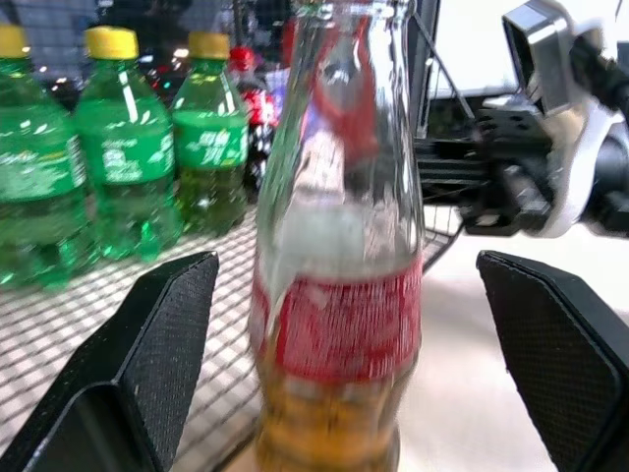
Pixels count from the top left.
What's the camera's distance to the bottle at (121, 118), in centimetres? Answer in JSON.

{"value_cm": 26}

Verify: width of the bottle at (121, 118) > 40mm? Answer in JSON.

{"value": true}

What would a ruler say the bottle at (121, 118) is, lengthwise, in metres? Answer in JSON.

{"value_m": 0.16}

